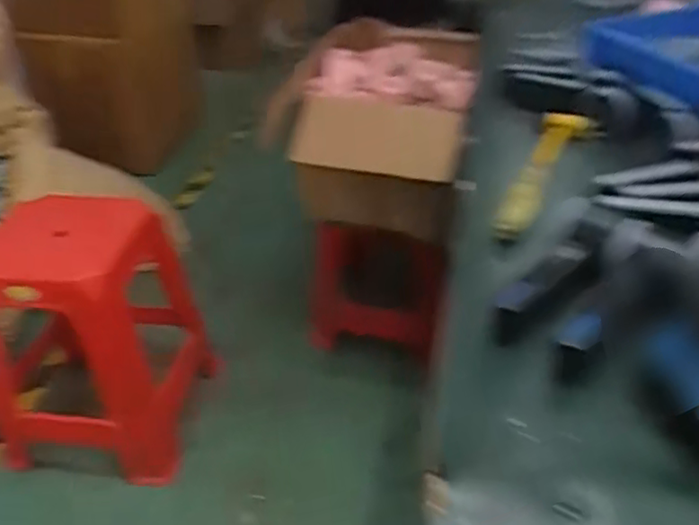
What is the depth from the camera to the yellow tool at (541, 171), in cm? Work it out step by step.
Edges: (586, 116), (495, 237)
Physical size parallel to the image plane ≈ 16.6 cm
Apparent size = √((586 − 495)² + (237 − 116)²) = 151 px
Focal length ≈ 670 px
Distance from the camera = focal length × physical size / apparent size = 670 × 16.6 / 151 = 73.7 cm
